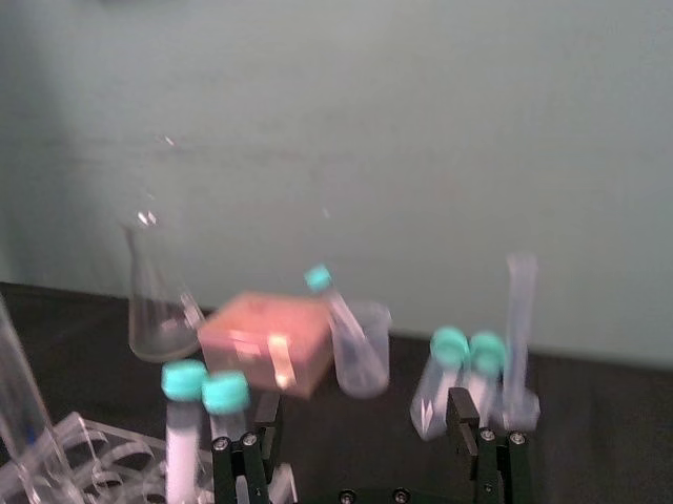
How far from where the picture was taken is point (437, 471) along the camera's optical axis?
1.105ft

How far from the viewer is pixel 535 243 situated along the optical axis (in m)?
0.533

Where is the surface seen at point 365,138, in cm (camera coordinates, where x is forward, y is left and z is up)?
(56.1, -3.4, 16.4)

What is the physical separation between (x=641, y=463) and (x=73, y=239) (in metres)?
0.920

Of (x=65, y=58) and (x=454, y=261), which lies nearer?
(x=454, y=261)

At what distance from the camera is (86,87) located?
677 millimetres

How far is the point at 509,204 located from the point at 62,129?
74.8 cm

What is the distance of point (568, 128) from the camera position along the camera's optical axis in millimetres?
479

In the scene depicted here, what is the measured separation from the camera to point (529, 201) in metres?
0.519

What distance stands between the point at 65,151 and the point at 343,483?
2.423ft

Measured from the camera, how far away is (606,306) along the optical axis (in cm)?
52.8

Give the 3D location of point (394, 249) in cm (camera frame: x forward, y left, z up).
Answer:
(59.9, -7.8, 1.3)

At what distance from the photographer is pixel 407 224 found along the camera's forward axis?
58.1 cm

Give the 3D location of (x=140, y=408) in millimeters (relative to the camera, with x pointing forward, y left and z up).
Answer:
(432, 210, -158)

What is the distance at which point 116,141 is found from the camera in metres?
0.695

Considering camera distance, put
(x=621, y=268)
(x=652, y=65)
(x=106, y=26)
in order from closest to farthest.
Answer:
(x=652, y=65), (x=621, y=268), (x=106, y=26)

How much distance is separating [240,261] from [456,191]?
0.365 m

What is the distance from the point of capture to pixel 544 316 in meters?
0.556

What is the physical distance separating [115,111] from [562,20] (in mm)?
654

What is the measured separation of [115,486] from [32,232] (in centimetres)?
70.7

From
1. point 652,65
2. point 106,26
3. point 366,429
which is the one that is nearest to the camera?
point 366,429

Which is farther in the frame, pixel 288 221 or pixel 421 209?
pixel 288 221

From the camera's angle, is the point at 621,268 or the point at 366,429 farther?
the point at 621,268
